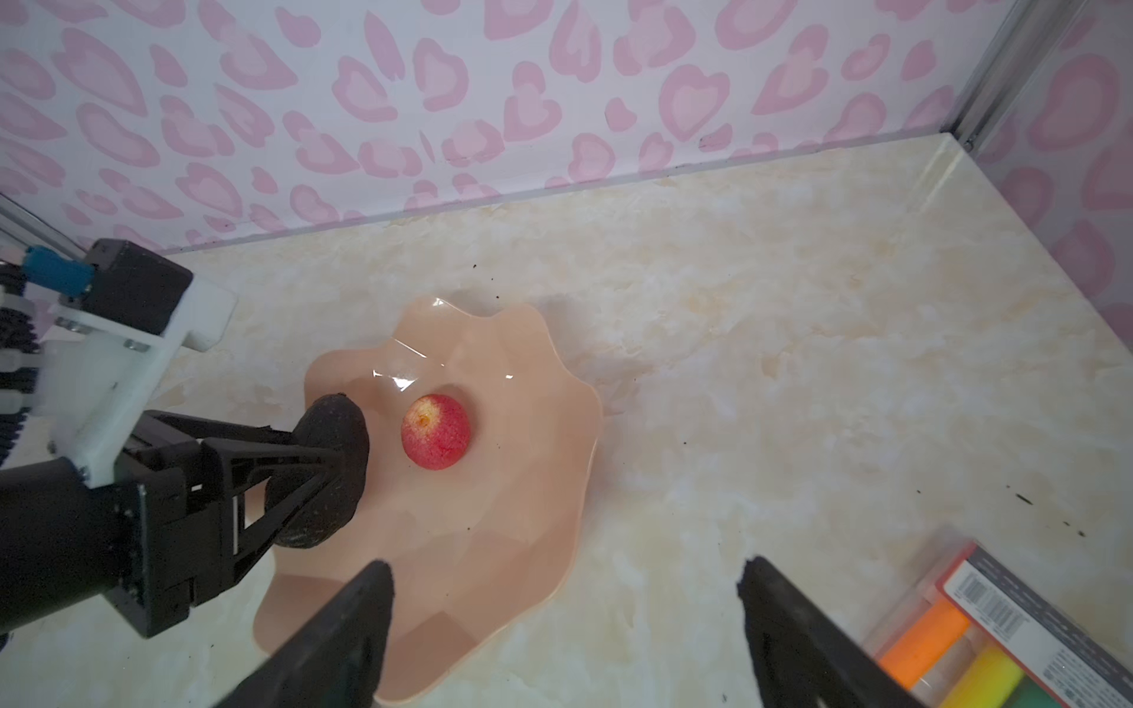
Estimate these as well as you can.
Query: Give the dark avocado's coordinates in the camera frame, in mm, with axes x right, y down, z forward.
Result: (-146, 51, 268)
